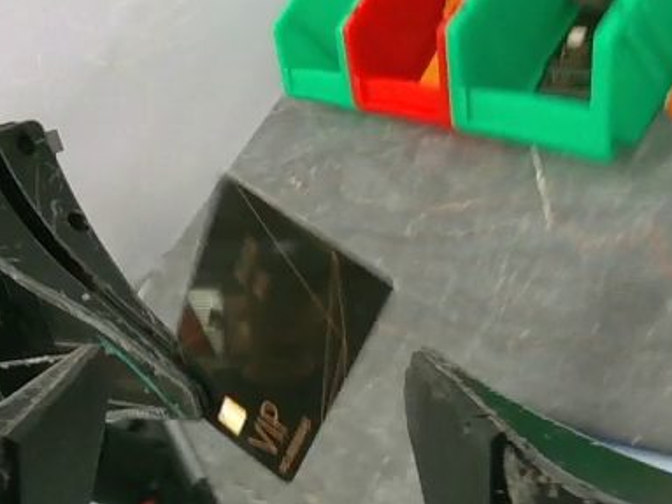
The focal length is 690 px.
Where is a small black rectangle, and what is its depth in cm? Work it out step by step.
Pixel: (279, 313)
Edge pixels: (189, 293), (346, 375)
Apparent span = sqrt((346 - 189)**2 + (375 - 293)**2) = 177 px
Actual span ~ 5.3 cm
Depth = focal length * actual span / apparent span = 690 * 5.3 / 177 = 20.7 cm
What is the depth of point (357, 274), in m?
0.177
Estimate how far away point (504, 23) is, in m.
0.439
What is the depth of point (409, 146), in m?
0.538
